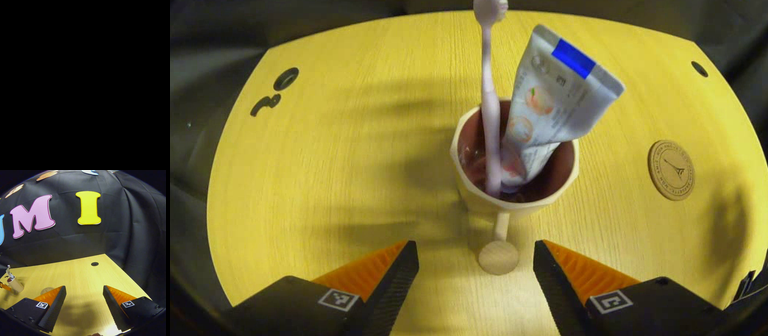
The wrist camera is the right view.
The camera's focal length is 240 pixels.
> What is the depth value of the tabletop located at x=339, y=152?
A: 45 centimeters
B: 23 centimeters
B
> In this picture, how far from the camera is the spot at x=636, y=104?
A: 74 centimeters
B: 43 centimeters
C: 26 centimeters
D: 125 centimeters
C
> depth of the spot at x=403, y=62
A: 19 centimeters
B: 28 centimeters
B
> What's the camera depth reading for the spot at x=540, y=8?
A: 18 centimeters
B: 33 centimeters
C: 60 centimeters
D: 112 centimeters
B
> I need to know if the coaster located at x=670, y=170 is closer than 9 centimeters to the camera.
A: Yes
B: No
B
